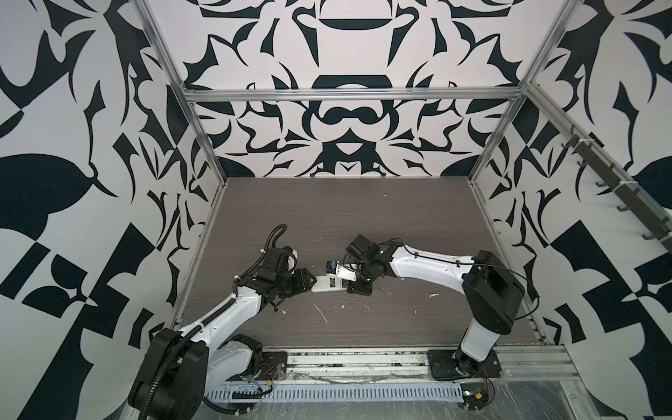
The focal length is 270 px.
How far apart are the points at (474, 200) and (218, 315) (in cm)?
110.7
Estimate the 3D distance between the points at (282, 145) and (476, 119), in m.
0.795
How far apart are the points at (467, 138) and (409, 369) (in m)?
0.895
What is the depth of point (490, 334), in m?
0.543
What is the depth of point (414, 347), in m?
0.810
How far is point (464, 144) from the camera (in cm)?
113.7
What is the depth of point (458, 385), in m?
0.728
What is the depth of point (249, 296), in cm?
57.9
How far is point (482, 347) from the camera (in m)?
0.597
